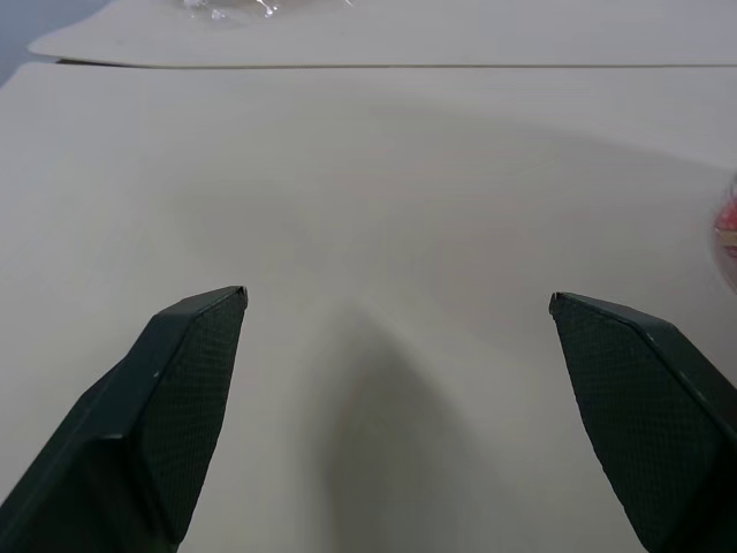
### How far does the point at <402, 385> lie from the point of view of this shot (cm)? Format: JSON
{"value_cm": 12.6}

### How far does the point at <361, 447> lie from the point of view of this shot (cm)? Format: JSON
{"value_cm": 11.4}

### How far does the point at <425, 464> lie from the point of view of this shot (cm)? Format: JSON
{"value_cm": 11.0}

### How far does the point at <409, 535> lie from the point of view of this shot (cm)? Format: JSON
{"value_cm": 9.8}

